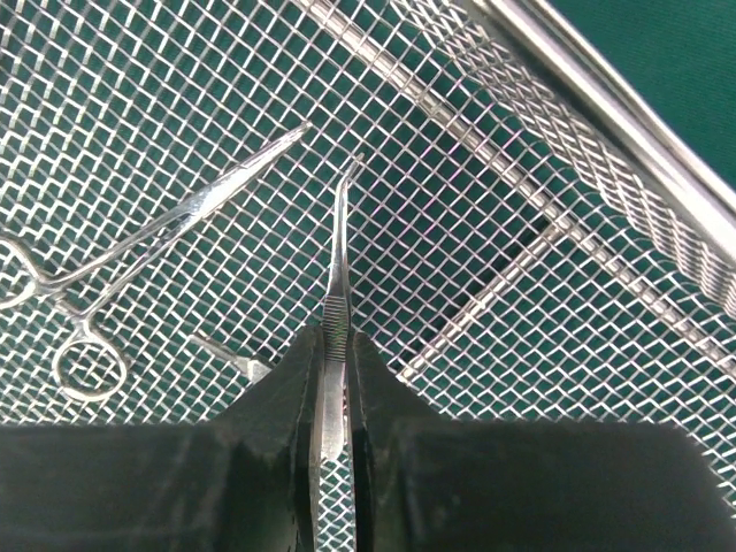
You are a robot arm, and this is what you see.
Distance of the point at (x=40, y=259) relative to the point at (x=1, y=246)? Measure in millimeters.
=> 12 mm
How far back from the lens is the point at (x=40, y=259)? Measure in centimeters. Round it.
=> 15 cm
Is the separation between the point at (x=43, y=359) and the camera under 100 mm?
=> No
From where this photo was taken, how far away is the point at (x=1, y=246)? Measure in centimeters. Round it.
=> 15 cm
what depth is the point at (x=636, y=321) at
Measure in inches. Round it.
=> 6 in
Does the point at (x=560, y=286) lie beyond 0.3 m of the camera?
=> No
